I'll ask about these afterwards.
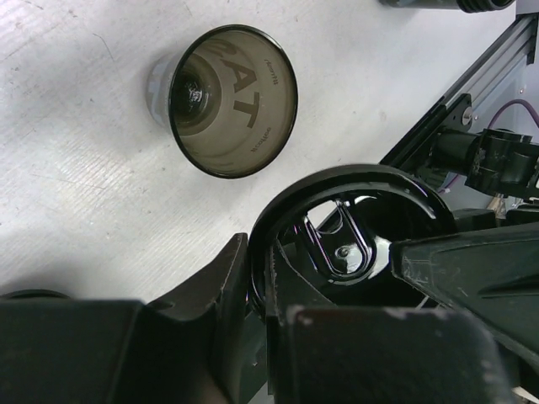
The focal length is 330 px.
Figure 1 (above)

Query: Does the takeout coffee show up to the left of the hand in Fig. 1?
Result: yes
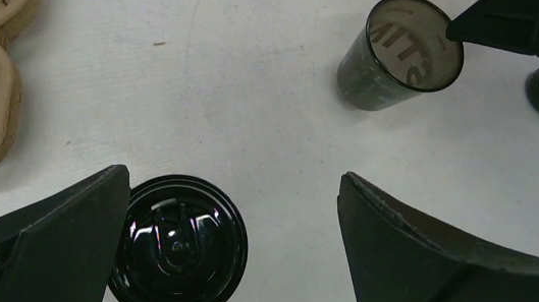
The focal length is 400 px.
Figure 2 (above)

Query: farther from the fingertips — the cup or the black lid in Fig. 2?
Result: the cup
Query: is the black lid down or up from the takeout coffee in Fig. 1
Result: down
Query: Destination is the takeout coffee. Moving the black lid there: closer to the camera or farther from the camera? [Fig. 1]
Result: farther
